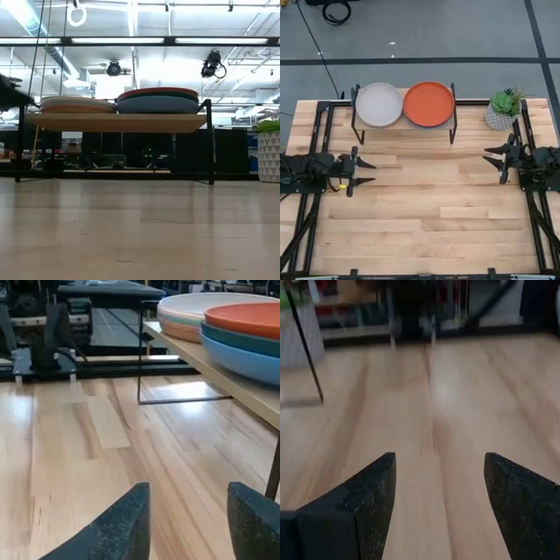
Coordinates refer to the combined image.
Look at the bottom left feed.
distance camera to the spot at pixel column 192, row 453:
48 cm.
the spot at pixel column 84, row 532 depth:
7 cm.
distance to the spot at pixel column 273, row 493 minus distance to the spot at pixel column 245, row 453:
-23 cm.
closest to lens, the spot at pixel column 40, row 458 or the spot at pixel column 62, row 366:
The spot at pixel column 40, row 458.
